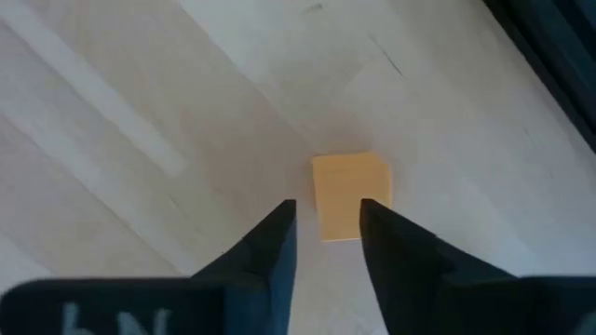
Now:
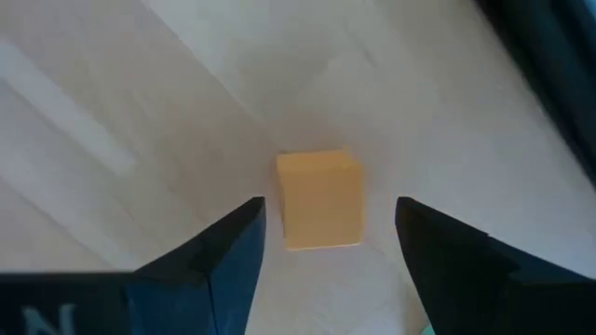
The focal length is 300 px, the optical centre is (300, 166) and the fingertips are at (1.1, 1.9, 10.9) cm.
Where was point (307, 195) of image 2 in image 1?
[339, 190]
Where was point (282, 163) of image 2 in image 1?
[315, 164]
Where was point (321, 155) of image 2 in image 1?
[351, 156]
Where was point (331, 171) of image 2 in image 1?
[361, 169]
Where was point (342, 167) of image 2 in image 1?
[370, 165]
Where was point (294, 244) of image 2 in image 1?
[327, 236]
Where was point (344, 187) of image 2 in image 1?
[372, 183]
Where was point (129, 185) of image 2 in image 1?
[181, 185]
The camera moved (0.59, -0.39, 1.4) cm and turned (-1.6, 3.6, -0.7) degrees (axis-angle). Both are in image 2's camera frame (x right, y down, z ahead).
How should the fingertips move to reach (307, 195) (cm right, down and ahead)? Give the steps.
Same point in image 1: (339, 190)
Lens distortion: small
Corrected for the turn = (339, 190) rotated by (1.6, -3.6, 0.7) degrees = (320, 182)
Shift in x = 320 - 307 = 13 px
Pixels from centre = 320 - 300 = 20 px
Depth = (focal length * move right - pixels from centre * move ahead) / shift = (300 * 0.59 - 20 * 1.4) / 13 = (177 - 28) / 13 = 149 / 13 = 11.5 cm
Right of the camera = (x - centre x) * depth / focal length = (307 - 300) * 11.5 / 300 = 0.3 cm
Down from the camera = (y - centre y) * depth / focal length = (195 - 166) * 11.5 / 300 = 1.1 cm
From the fingertips = (right, down, depth) - fingertips = (0.3, 1.1, 11.5) - (1.1, 1.9, 10.9) = (-0.8, -0.8, 0.6) cm
Between the fingers? maybe
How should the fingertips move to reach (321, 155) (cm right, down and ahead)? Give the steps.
Same point in image 1: (351, 156)
Lens distortion: small
Corrected for the turn = (351, 156) rotated by (1.6, -3.6, 0.7) degrees = (332, 148)
Shift in x = 332 - 321 = 11 px
Pixels from centre = 332 - 300 = 32 px
Depth = (focal length * move right - pixels from centre * move ahead) / shift = (300 * 0.59 - 32 * 1.4) / 11 = (177 - 44.8) / 11 = 132.2 / 11 = 12.0 cm
Right of the camera = (x - centre x) * depth / focal length = (321 - 300) * 12.0 / 300 = 0.8 cm
Down from the camera = (y - centre y) * depth / focal length = (155 - 166) * 12.0 / 300 = -0.4 cm
From the fingertips = (right, down, depth) - fingertips = (0.8, -0.4, 12.0) - (1.1, 1.9, 10.9) = (-0.3, -2.3, 1.1) cm
Between the fingers? no
